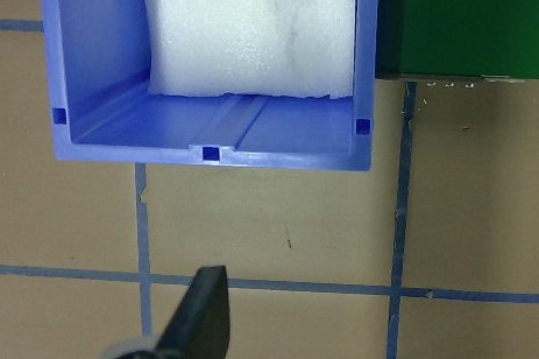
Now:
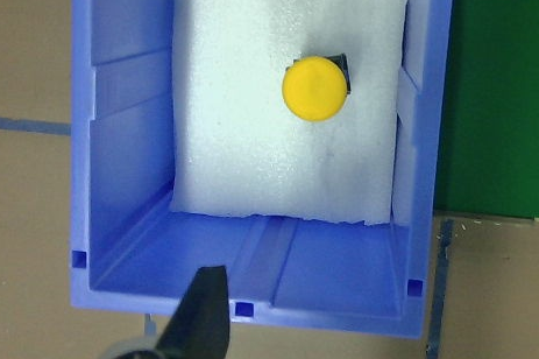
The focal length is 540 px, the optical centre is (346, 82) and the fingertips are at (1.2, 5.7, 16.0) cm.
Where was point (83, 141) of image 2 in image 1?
[52, 6]
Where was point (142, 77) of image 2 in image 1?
out of view
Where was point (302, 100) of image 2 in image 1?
out of view
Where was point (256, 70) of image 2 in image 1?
out of view
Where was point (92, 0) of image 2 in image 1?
out of view
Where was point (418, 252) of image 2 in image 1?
[365, 94]
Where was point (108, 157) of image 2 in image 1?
[80, 27]
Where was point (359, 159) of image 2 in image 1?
[321, 36]
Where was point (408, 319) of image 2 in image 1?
[358, 155]
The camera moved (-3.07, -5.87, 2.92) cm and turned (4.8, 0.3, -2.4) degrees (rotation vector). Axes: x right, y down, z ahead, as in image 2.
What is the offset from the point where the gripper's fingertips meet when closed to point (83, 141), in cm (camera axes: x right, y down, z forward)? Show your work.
In image 1: (52, 6)
Lens distortion: small
With the camera's turn undone = (52, 6) rotated by (-4.8, -0.3, 2.4) degrees = (54, 39)
Disparity in y = 39 − 141 = -102 px
Pixels from centre = 39 − 82 = -43 px
Depth = (focal length × move down − pixels from centre × move ahead) / disparity = (540 × (-5.87) − (-43) × 2.92) / (-102) = (-3169.8 − (-125.56)) / (-102) = -3044.24 / (-102) = 29.8 cm
Right of the camera = (x − centre x) × depth / focal length = (83 − 346) × 29.8 / 540 = -14.5 cm
Down from the camera = (y − centre y) × depth / focal length = (141 − 82) × 29.8 / 540 = 3.3 cm
From the fingertips = (right, down, depth) − fingertips = (-14.5, 3.3, 29.8) − (1.2, 5.7, 16.0) = (-15.7, -2.4, 13.8) cm
Is that point where the fingertips would close? no
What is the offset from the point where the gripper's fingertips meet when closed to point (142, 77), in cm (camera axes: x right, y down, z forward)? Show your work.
In image 1: out of view, so can't triangulate
Depth ≈ 35.5 cm
Right of the camera = (x − centre x) × depth / focal length = (142 − 346) × 35.5 / 540 = -13.4 cm
Down from the camera = (y − centre y) × depth / focal length = (77 − 82) × 35.5 / 540 = -0.3 cm
From the fingertips = (right, down, depth) − fingertips = (-13.4, -0.3, 35.5) − (1.2, 5.7, 16.0) = (-14.6, -6.0, 19.5) cm
Is that point where the fingertips would close? no
